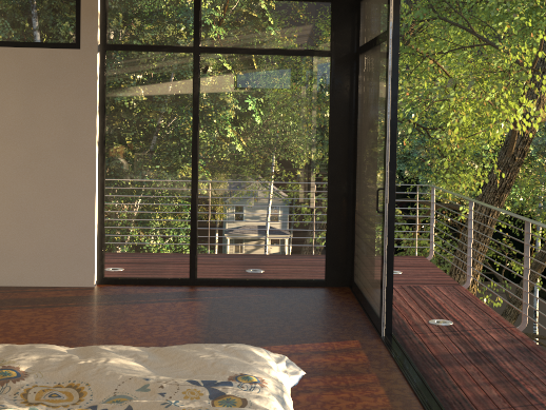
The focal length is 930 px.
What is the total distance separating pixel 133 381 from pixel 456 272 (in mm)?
8312

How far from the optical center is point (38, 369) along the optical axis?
313 centimetres

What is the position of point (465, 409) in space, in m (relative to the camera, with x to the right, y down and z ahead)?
(0.96, 1.02, 4.68)

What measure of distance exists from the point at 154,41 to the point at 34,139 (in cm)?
128

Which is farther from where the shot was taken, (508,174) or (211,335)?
(508,174)

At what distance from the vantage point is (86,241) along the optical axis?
7883 millimetres

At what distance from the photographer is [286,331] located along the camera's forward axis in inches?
251

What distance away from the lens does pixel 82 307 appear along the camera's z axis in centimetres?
709

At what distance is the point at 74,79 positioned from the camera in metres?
7.75

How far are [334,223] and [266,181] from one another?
0.69 metres

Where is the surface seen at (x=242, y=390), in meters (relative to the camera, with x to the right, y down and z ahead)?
(-0.09, 0.57, 2.92)

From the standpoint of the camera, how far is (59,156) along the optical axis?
7.81 m

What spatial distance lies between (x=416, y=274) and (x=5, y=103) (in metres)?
3.98

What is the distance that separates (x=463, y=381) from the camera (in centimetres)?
519

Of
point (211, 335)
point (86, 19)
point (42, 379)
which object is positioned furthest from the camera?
point (86, 19)

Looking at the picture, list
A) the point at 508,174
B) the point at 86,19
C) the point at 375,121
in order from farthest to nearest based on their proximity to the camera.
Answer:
the point at 508,174
the point at 86,19
the point at 375,121

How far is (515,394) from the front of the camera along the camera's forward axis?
4.94 metres

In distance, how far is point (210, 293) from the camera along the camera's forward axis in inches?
303

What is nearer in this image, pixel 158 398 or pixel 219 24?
pixel 158 398

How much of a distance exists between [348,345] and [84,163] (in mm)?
2997

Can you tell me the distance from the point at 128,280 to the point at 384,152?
2882 millimetres

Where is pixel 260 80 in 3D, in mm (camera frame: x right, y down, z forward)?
(-102, -1061, 7905)
